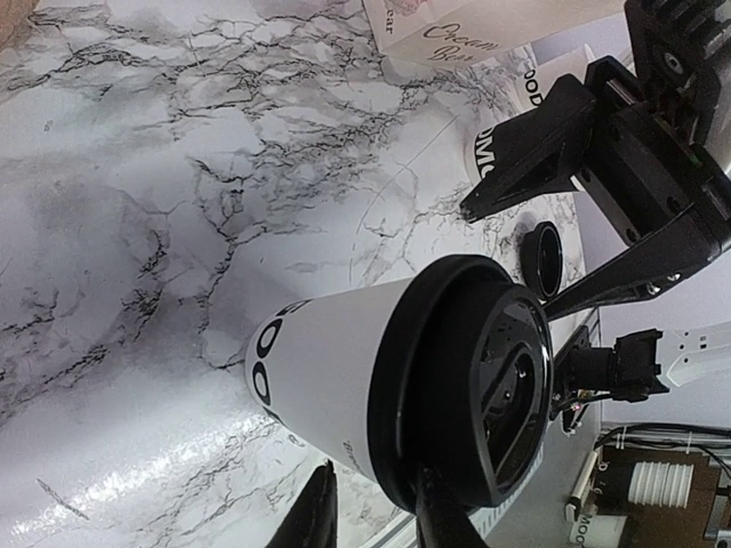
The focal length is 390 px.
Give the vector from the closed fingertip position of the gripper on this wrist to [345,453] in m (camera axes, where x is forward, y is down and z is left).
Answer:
(0.011, -0.004, 0.009)

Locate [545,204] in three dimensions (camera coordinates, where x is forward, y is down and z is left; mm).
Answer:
(468, -101, -228)

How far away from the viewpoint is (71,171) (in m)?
0.124

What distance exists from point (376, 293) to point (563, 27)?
0.952ft

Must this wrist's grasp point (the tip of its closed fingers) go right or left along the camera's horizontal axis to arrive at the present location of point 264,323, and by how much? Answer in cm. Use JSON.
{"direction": "left", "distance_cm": 5.3}

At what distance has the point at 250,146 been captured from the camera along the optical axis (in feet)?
0.613

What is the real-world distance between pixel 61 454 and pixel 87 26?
0.195 metres

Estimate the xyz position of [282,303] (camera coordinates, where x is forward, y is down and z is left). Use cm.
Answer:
(19.6, 1.1, 4.6)

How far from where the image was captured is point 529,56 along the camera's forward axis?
20.45 inches

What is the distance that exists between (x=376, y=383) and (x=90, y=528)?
0.496 ft

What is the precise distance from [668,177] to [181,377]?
221 millimetres

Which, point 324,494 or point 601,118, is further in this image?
point 601,118

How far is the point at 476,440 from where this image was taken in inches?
3.28

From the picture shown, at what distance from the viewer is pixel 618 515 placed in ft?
1.753

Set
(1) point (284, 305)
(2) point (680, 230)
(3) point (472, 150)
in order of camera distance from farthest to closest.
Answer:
(3) point (472, 150)
(1) point (284, 305)
(2) point (680, 230)

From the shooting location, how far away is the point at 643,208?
0.152 m

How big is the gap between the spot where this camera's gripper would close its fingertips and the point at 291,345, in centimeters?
6.4

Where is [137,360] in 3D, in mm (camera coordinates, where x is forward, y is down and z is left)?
(142, 34, 101)

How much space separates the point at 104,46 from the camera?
0.130 m

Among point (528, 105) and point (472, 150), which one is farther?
point (528, 105)

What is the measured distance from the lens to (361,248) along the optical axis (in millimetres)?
237

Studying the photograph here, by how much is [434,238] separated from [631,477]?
663mm

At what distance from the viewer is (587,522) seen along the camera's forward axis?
1.802 ft

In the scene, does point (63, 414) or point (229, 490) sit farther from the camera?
point (229, 490)

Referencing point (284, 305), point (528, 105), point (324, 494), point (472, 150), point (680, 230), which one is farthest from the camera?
point (528, 105)

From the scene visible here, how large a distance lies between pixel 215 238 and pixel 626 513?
0.816 meters

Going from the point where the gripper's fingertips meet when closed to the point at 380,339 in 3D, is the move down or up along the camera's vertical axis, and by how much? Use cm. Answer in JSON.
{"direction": "up", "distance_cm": 3.8}
